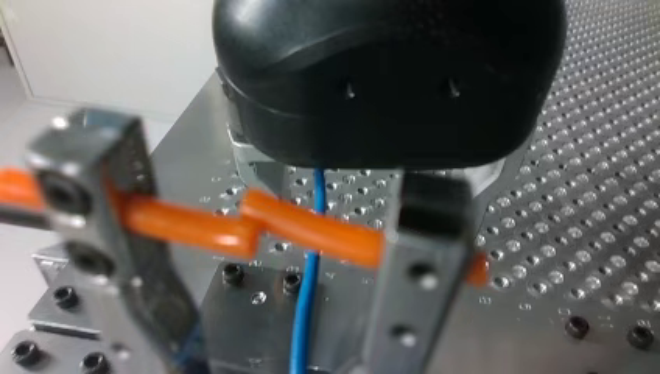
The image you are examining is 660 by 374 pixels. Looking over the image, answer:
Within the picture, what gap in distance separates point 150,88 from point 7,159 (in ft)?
1.470

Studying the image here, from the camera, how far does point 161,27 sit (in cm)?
134.9

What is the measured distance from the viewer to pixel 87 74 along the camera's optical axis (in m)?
1.482

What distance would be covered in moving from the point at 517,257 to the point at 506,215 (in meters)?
0.036

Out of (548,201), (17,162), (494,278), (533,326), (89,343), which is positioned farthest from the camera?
(17,162)

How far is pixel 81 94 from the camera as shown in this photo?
1.535 m

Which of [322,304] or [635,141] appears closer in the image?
[322,304]

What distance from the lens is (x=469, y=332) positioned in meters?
0.228

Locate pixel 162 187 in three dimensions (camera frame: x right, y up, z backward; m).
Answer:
(-0.105, 0.008, -0.289)

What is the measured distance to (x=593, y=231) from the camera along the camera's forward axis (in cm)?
29.2

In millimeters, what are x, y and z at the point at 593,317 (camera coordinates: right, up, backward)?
(131, -59, -241)

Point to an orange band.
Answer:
(312, 226)

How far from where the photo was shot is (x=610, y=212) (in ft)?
1.007

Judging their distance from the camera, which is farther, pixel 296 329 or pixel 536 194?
pixel 536 194

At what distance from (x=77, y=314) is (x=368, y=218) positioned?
15.9cm

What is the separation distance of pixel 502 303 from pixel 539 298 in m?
0.021

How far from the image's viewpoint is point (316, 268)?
24.4cm

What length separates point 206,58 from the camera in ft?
4.578
